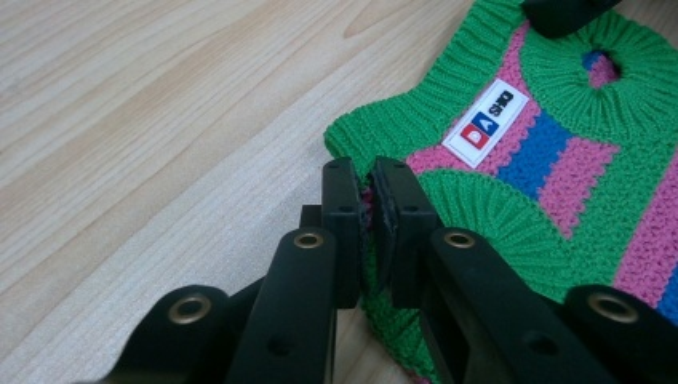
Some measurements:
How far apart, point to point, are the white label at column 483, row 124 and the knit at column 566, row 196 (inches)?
About 1.3 inches.

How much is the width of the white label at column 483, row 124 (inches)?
About 0.5 inches.

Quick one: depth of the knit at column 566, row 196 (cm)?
About 10.2 centimetres.

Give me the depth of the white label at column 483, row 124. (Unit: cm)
About 11.4 centimetres.

